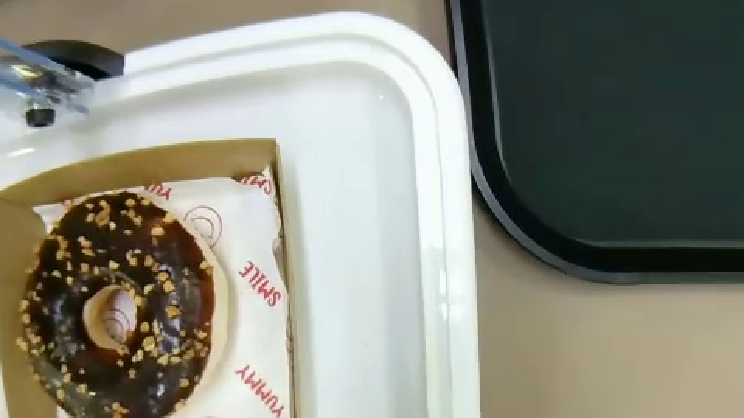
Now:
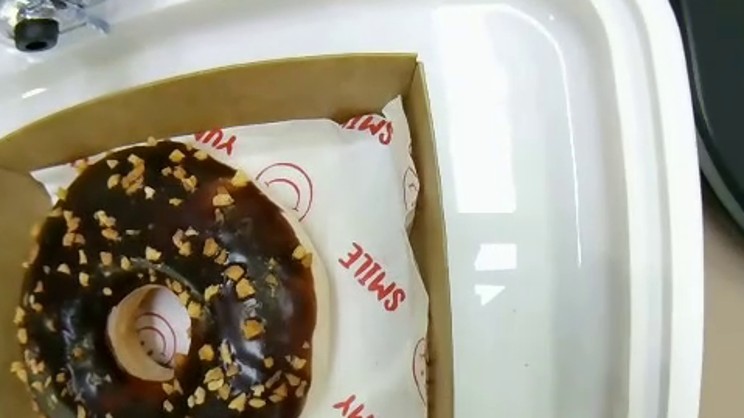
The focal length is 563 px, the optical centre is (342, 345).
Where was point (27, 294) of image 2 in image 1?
[30, 290]
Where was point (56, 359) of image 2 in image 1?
[49, 334]
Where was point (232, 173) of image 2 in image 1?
[164, 214]
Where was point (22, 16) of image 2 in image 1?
[31, 106]
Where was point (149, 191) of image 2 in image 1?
[113, 225]
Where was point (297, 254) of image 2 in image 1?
[202, 266]
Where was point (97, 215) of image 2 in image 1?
[79, 239]
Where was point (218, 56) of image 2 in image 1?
[161, 131]
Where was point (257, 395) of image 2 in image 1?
[175, 354]
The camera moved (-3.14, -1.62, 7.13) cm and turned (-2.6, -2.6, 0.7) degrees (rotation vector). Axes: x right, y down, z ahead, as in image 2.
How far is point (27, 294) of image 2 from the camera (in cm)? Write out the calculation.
In image 1: (30, 290)
Lens distortion: too large to triangulate
Depth by eye ~ 13.7 cm
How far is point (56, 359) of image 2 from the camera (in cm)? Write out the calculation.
In image 1: (49, 334)
Lens distortion: too large to triangulate
Depth by eye ~ 13.4 cm
